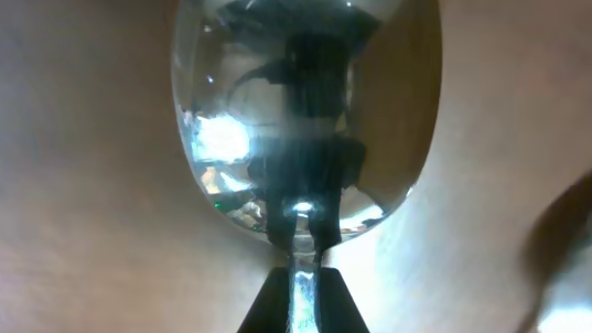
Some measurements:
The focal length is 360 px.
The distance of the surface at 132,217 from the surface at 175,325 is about 4 cm.
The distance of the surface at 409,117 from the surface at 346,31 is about 2 cm.
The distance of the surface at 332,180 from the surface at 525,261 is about 7 cm.
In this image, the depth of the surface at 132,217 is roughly 9 cm.
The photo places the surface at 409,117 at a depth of 7 cm.
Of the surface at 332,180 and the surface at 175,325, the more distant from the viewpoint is the surface at 175,325.
